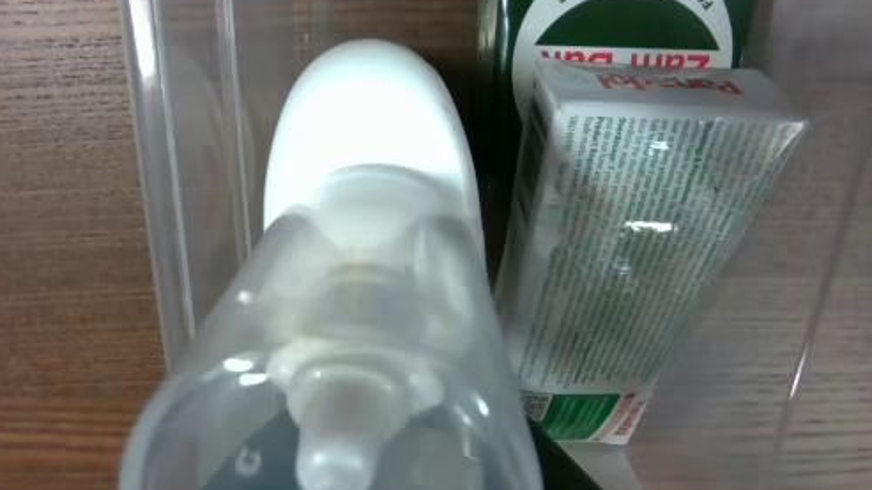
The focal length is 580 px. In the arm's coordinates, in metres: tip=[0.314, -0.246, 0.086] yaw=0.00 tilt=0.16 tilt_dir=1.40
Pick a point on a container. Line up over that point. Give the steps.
Container: at (796, 455)
Going straight down, the gripper lands at: (396, 255)
Error right in the picture ≈ 0.153 m
Error up in the picture ≈ -0.081 m
Picture right, in the arm's axes = (cos(yaw), sin(yaw)) = (cos(0.00), sin(0.00)) = (1.000, 0.000)
Picture up, in the arm's axes = (-sin(yaw), cos(yaw)) = (0.000, 1.000)
Move = error right × picture right + error up × picture up = 0.153 × (1.000, 0.000) + (-0.081) × (0.000, 1.000) = (0.153, -0.081) m
Target = tip + move = (0.314, -0.246) + (0.153, -0.081) = (0.467, -0.327) m
Distance to move = √(0.153² + (-0.081)²) = 0.173 m
Lined up already (within 0.02 m)? 0.173 ≥ 0.02, so no
